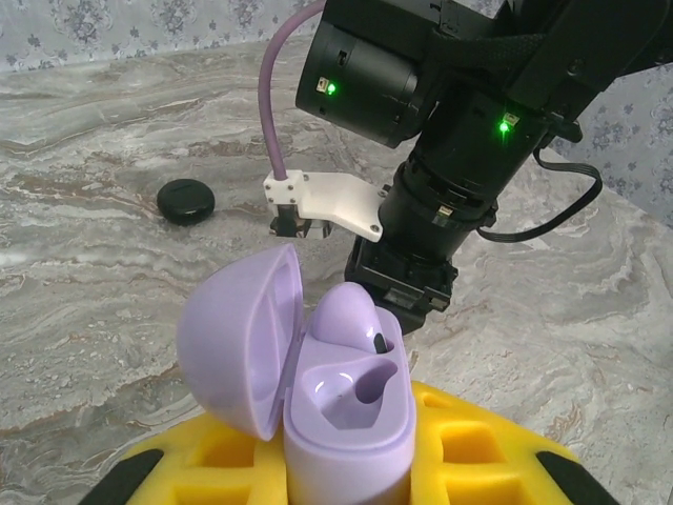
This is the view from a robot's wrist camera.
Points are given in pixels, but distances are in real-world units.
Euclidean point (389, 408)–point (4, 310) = 0.325m.
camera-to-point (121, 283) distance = 0.316m.
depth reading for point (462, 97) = 0.197m.
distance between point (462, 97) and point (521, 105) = 0.027m.
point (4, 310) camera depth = 0.281m.
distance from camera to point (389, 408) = 0.062m.
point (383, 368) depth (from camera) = 0.073m.
